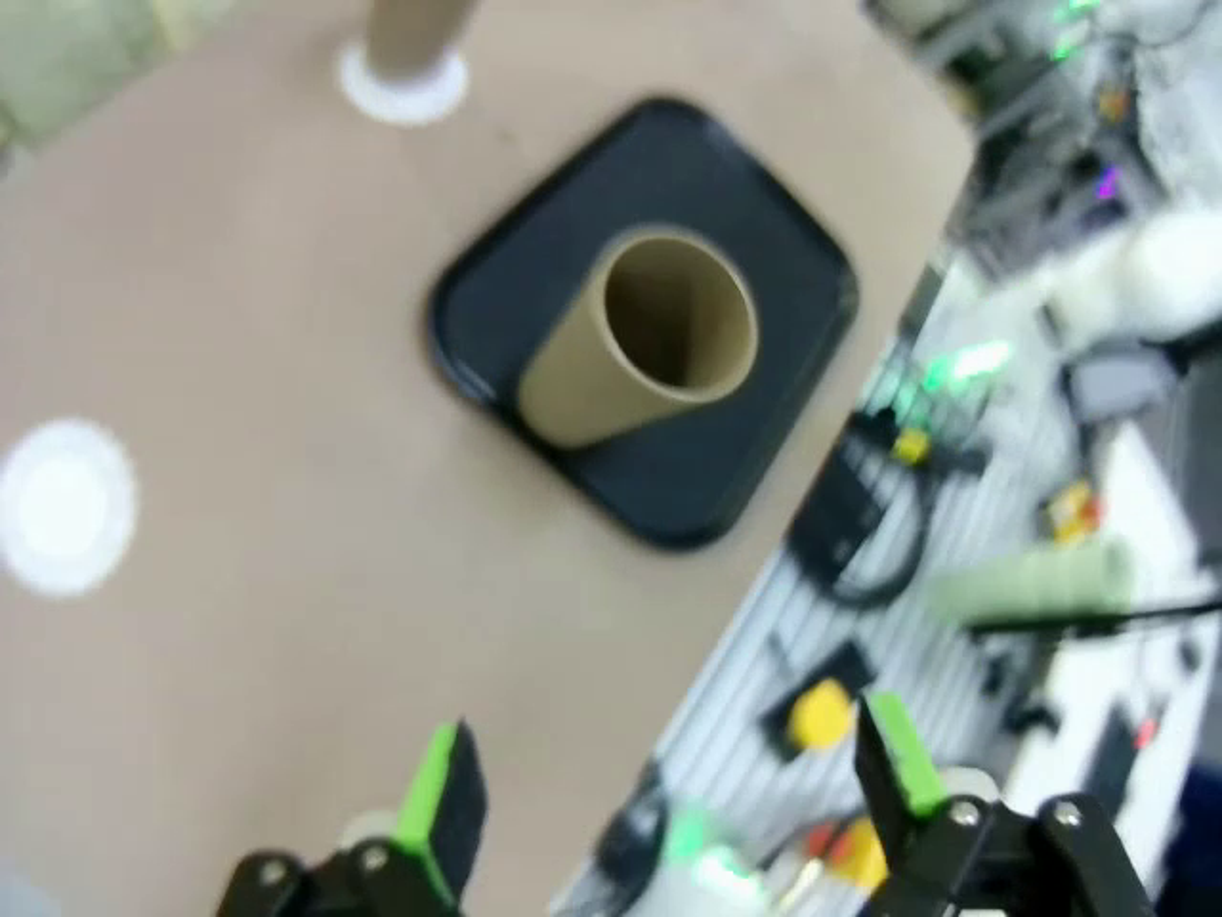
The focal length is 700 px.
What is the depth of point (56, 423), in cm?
32.1
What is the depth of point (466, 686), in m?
0.401
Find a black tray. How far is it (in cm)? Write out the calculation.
Pixel: (676, 478)
Edge pixels: (522, 202), (791, 422)
Apparent span = √((791 − 522)² + (422 − 202)²) = 348 px
Actual span ≈ 25.8 cm
Distance = focal length × actual span / apparent span = 700 × 25.8 / 348 = 51.9 cm
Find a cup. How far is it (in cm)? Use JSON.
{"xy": [655, 339], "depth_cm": 40.2}
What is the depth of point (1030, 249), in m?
2.466
